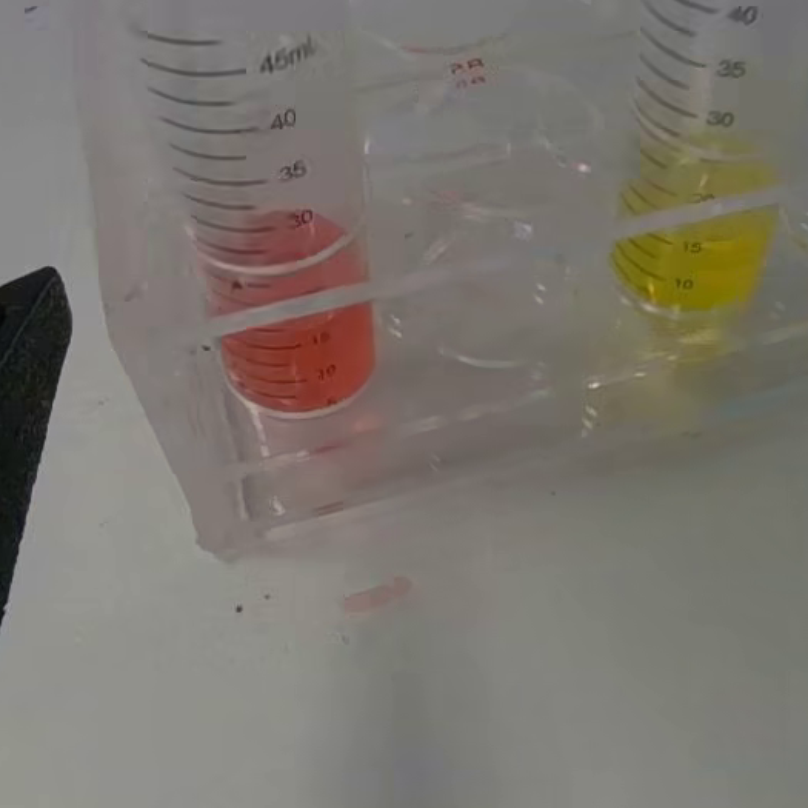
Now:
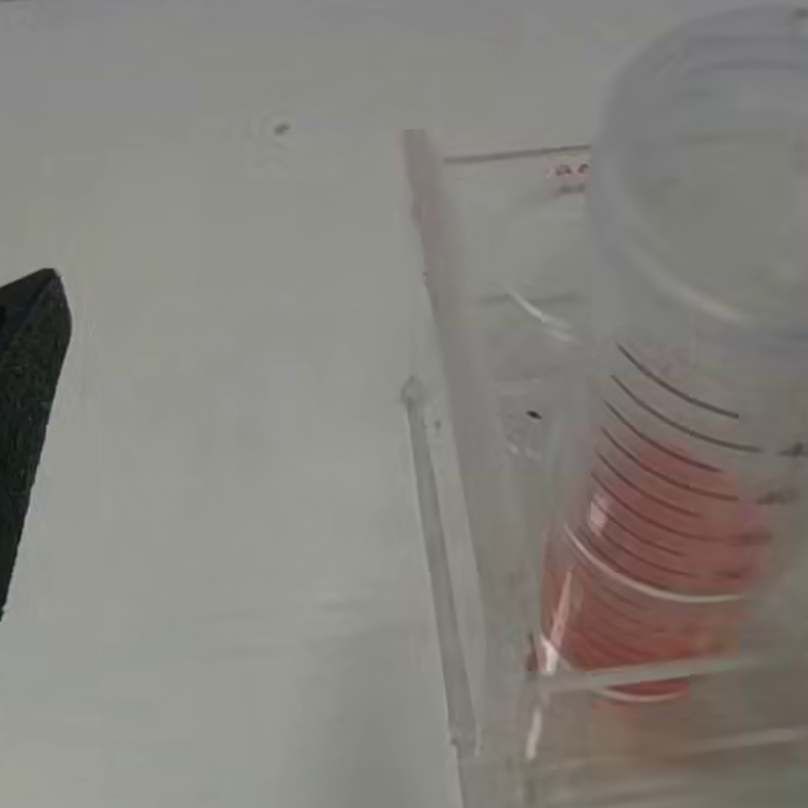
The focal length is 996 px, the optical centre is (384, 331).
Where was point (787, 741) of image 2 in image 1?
[441, 440]
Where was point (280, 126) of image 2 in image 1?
[20, 8]
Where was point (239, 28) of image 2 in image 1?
out of view
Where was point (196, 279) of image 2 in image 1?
out of view
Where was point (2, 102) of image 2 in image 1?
out of view
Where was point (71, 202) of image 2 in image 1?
out of view
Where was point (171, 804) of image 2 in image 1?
out of view
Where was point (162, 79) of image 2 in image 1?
out of view
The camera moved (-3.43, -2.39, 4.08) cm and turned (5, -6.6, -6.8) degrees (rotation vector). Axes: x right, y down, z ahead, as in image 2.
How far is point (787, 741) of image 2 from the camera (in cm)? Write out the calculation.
In image 1: (441, 440)
Lens distortion: small
With the camera's turn undone = (441, 440) rotated by (-5, 6.6, 6.8) degrees = (540, 544)
Shift in x = 540 − 787 = -247 px
Pixels from centre = 540 − 384 = 156 px
Depth = (focal length × move right − pixels from centre × move ahead) / shift = (996 × (-3.43) − 156 × 4.08) / (-247) = (-3416.28 − 636.48) / (-247) = -4052.76 / (-247) = 16.4 cm
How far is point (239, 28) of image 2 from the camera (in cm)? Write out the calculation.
In image 1: out of view, so can't triangulate
Estimated depth ≈ 29.4 cm
